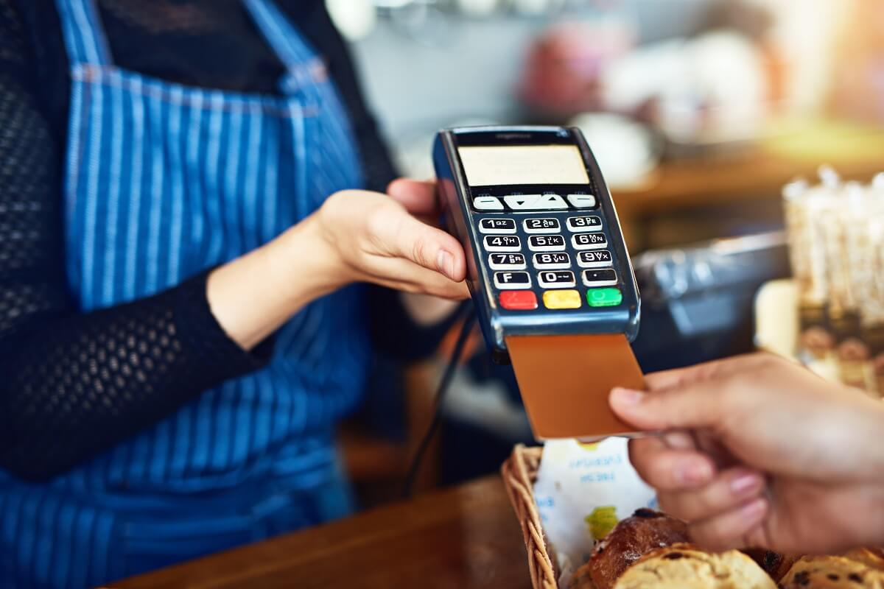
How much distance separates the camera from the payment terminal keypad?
Approx. 63.6 centimeters.
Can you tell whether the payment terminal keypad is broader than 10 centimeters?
No.
